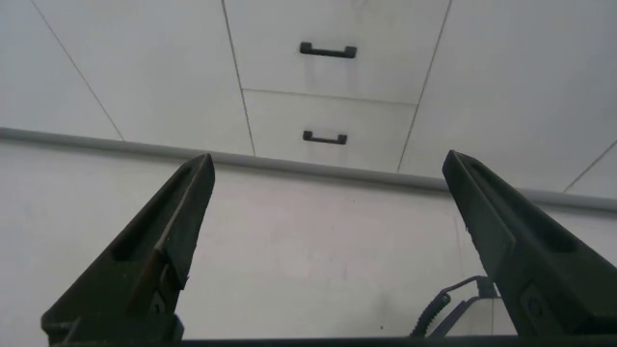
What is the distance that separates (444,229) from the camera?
32.71 inches

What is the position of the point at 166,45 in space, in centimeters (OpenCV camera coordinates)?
(-27.9, -26.4, 63.0)

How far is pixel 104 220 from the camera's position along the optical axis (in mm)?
861

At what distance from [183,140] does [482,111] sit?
71.1cm

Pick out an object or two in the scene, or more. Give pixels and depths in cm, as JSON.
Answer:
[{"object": "drawer fronts", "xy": [328, 92], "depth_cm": 65.1}]

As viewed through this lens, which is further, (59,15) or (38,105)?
(38,105)

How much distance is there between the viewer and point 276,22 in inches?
21.89

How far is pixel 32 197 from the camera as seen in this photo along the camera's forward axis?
2.993 ft

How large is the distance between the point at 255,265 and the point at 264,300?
0.09 m

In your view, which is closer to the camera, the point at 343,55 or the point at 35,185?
the point at 343,55

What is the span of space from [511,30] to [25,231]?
1.19m

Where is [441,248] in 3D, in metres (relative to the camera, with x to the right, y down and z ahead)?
(0.338, 0.175, 0.799)

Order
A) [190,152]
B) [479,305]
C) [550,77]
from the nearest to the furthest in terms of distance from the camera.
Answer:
[550,77] → [479,305] → [190,152]

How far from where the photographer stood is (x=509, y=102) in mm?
606

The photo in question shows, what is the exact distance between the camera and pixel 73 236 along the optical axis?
83.4 centimetres

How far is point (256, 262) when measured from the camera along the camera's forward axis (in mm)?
773

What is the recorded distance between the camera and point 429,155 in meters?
0.74

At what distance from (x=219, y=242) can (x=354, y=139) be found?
0.42 meters
